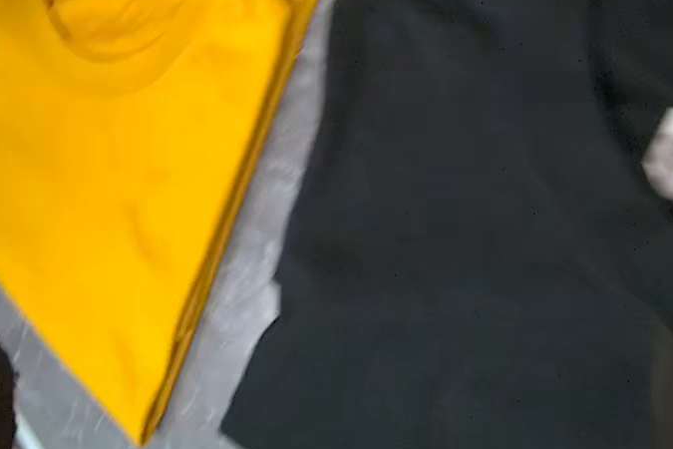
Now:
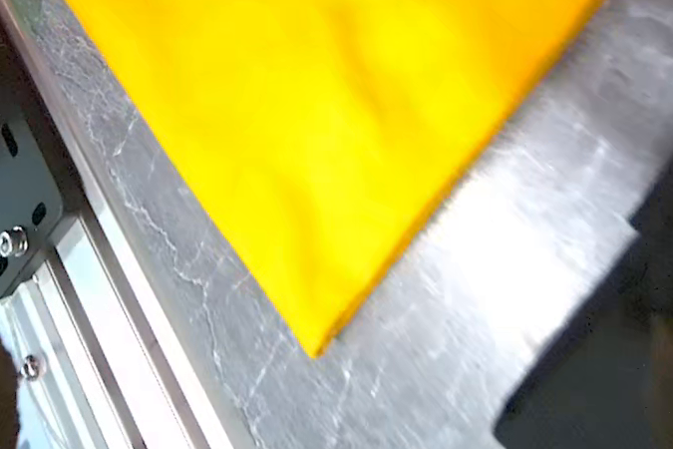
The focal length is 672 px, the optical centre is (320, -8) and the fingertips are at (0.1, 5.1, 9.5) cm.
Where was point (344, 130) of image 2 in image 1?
[137, 282]
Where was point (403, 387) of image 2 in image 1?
out of view
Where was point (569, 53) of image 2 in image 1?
[246, 199]
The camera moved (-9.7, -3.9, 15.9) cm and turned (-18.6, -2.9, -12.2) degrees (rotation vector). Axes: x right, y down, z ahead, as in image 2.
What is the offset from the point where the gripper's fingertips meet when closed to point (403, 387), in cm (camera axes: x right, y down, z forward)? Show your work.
Same point in image 1: out of view, so can't triangulate
Estimated depth ≈ 20.7 cm
Right of the camera ≈ 2.6 cm
Down from the camera ≈ 11.4 cm
Offset = (right, down, depth) - fingertips = (2.6, 11.4, 20.7) - (0.1, 5.1, 9.5) = (2.5, 6.3, 11.2) cm
Between the fingers? no
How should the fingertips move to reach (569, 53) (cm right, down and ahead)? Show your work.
Same point in image 1: (246, 199)
Lens distortion: small
Without the rotation = (246, 199) rotated by (18.6, 2.9, 12.2) degrees = (265, -40)
Shift in x = 265 - 569 = -304 px
Pixels from centre = 265 - 320 = -55 px
Depth = (focal length * move right - pixels from centre * move ahead) / shift = (672 * (-9.7) - (-55) * 15.9) / (-304) = (-6518.4 - (-874.5)) / (-304) = -5643.9 / (-304) = 18.6 cm
Right of the camera = (x - centre x) * depth / focal length = (569 - 320) * 18.6 / 672 = 6.9 cm
Down from the camera = (y - centre y) * depth / focal length = (53 - (-8)) * 18.6 / 672 = 1.7 cm
Offset = (right, down, depth) - fingertips = (6.9, 1.7, 18.6) - (0.1, 5.1, 9.5) = (6.8, -3.4, 9.1) cm
Between the fingers? no
